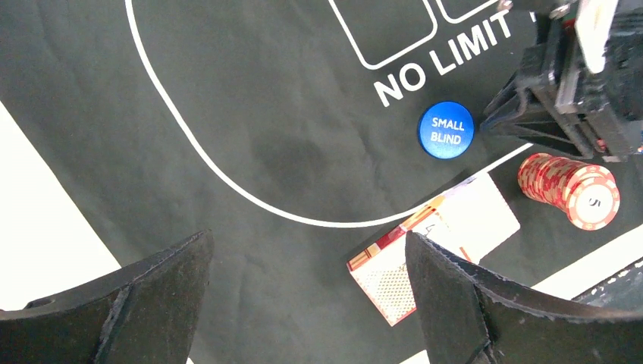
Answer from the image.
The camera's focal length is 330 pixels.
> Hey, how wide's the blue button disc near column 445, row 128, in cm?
The blue button disc near column 445, row 128 is approximately 4.9 centimetres in width.
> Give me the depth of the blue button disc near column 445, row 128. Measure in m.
The z-distance from the camera to the blue button disc near column 445, row 128 is 0.278 metres.
